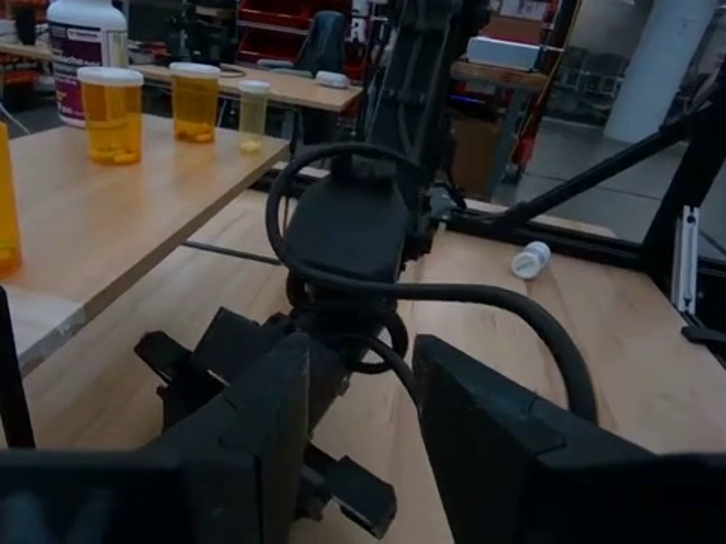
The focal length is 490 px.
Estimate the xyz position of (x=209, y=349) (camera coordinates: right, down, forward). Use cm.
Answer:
(-8.2, 4.1, 25.5)

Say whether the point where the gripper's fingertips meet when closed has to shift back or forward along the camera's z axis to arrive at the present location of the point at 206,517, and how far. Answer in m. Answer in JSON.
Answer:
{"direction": "back", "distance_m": 0.071}

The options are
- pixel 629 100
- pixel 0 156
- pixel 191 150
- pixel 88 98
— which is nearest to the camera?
pixel 0 156

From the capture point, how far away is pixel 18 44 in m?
2.452

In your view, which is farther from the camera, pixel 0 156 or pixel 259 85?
pixel 259 85

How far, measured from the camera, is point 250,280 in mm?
540

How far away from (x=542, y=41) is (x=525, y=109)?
347 millimetres

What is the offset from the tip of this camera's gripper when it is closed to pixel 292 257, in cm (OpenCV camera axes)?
(-3.8, -2.8, 14.2)

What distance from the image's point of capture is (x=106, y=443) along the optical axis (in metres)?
0.314

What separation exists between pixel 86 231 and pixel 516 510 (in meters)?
0.268

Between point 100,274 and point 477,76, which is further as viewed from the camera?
point 477,76

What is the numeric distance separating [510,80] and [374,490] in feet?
7.891

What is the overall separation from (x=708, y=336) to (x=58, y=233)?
674 mm

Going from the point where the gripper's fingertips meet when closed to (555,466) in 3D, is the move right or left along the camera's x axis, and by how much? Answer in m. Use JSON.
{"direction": "right", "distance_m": 0.021}

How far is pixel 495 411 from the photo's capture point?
2.83 inches

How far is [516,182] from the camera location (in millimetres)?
3669

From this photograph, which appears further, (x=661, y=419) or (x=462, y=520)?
(x=661, y=419)

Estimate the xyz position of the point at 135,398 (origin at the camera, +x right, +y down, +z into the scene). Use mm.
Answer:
(-172, 95, 354)

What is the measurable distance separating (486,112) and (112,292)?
284.3 centimetres

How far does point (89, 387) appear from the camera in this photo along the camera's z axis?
1.159 feet

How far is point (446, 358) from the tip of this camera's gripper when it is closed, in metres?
0.023

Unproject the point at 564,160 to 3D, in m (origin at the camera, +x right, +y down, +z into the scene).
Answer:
(1.732, -0.960, 4.380)

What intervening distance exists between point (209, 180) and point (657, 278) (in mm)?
675

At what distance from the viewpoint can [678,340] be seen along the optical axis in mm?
596

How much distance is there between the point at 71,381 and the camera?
1.167 feet

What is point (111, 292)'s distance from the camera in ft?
0.732

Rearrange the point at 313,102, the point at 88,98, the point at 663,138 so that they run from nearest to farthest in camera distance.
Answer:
1. the point at 88,98
2. the point at 663,138
3. the point at 313,102
